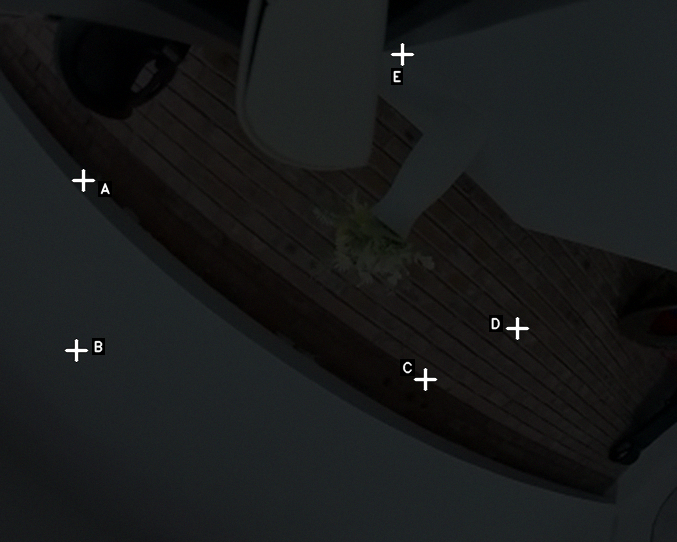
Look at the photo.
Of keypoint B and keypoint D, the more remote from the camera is keypoint D.
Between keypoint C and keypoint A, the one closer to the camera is keypoint A.
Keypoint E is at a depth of 15.2 in.
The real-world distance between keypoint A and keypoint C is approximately 50.4 in.
